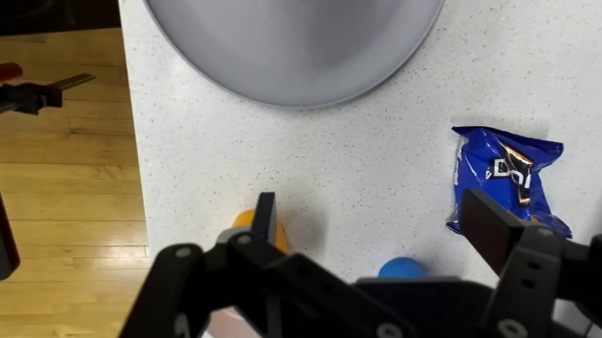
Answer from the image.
please estimate depth for the surface at (364, 234)
No need to be exact.
=> Approximately 411 mm.
Quick check: how far is the surface at (225, 126) from the surface at (467, 156)? No need to be exact.
=> Approximately 248 mm.
Measure the straight-line distance from the surface at (464, 157) to the surface at (246, 57). No need to be exact.
=> Approximately 240 mm.
For this image, determine the depth of the surface at (467, 156). No need to be exact.
=> Approximately 352 mm.
Tell me how far it is between the surface at (364, 234) and the surface at (454, 73). No need to be exact.
=> Approximately 202 mm.
What's the distance to the surface at (454, 73) from the camera position? No need to be exact.
=> Approximately 345 mm.
